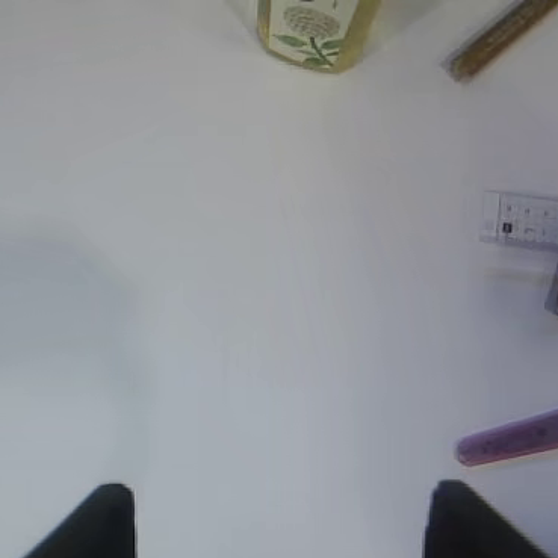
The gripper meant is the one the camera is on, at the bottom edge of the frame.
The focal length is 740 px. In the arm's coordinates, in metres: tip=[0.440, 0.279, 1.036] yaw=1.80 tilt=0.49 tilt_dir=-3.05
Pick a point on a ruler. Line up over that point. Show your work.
Ruler: at (516, 220)
Where the gripper would land: (234, 460)
Error right in the picture ≈ 0.154 m
Error up in the picture ≈ 0.135 m
Picture right, in the arm's axes = (cos(yaw), sin(yaw)) = (cos(1.80), sin(1.80)) = (-0.227, 0.974)
Picture up, in the arm's axes = (-sin(yaw), cos(yaw)) = (-0.974, -0.227)
Move = error right × picture right + error up × picture up = 0.154 × (-0.227, 0.974) + 0.135 × (-0.974, -0.227) = (-0.166, 0.119) m
Goal = tip + move = (0.440, 0.279) + (-0.166, 0.119) = (0.274, 0.398) m
Distance to move = √((-0.166)² + 0.119²) = 0.204 m
Lined up before the move (within 0.02 m)? 0.204 ≥ 0.02, so no
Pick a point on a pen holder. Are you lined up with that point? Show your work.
Pen holder: at (315, 34)
Where the gripper would land: (234, 460)
Error right in the picture ≈ 0.036 m
Error up in the picture ≈ 0.215 m
Picture right, in the arm's axes = (cos(yaw), sin(yaw)) = (cos(1.80), sin(1.80)) = (-0.227, 0.974)
Picture up, in the arm's axes = (-sin(yaw), cos(yaw)) = (-0.974, -0.227)
Move = error right × picture right + error up × picture up = 0.036 × (-0.227, 0.974) + 0.215 × (-0.974, -0.227) = (-0.218, -0.014) m
Goal = tip + move = (0.440, 0.279) + (-0.218, -0.014) = (0.222, 0.265) m
Distance to move = √((-0.218)² + (-0.014)²) = 0.218 m
Lined up (within 0.02 m)? 0.218 ≥ 0.02, so no
